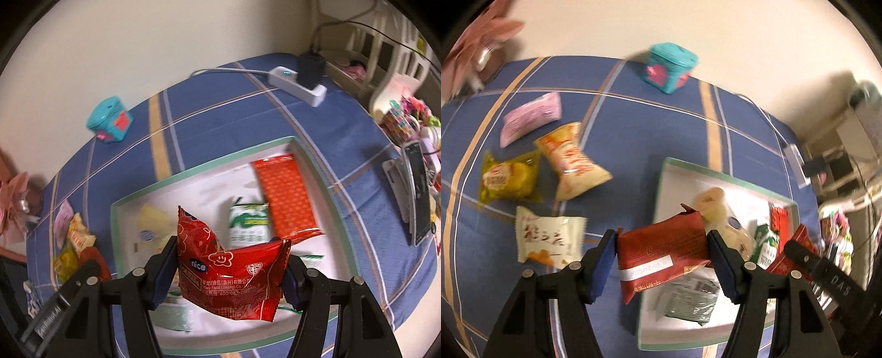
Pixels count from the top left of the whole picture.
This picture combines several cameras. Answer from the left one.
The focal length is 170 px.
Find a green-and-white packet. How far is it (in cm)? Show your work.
Pixel: (250, 223)
Edges: (229, 224), (269, 218)
Size in the image = sqrt((269 - 229)**2 + (224 - 218)**2) = 40 px
Physical size ~ 4.4 cm
Distance = focal length * physical size / size in the image = 170 * 4.4 / 40 = 18.7 cm
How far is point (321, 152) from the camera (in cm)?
22.3
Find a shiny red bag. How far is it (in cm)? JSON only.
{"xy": [231, 270], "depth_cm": 8.2}
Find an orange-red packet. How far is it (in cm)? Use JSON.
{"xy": [284, 198], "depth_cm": 20.0}
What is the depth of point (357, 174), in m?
0.200
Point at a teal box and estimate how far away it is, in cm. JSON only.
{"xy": [110, 120], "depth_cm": 27.1}
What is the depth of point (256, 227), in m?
0.178
